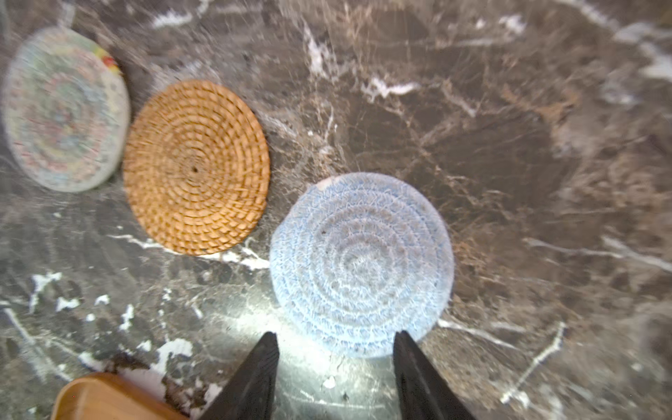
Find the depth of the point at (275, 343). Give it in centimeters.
It's about 9.3 cm away.
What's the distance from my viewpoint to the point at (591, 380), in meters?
About 0.129 m.
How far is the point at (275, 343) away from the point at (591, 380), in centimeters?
Estimated: 17.3 cm.
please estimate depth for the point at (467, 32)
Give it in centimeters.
It's roughly 12.9 cm from the lens.
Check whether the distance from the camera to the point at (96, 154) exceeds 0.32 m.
No.
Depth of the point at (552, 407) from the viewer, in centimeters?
It's about 13.3 cm away.
